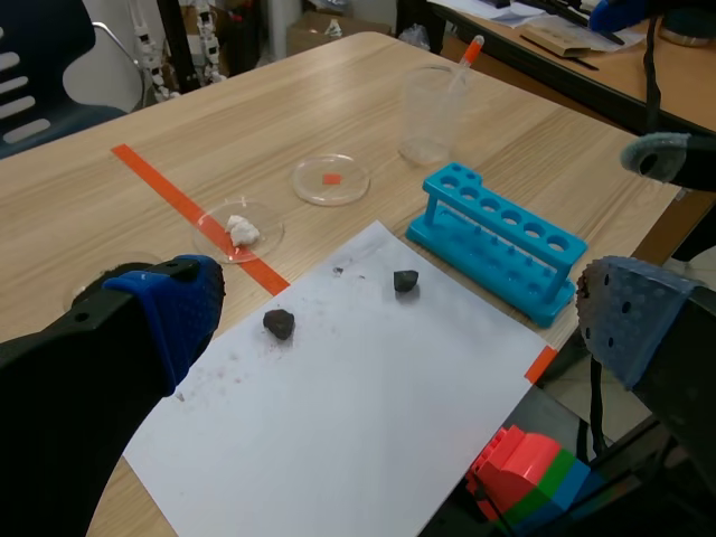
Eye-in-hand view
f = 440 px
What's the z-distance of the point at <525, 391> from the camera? 34.7 cm
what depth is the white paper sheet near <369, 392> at 34.1 cm
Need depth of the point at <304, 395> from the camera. 33.6 cm
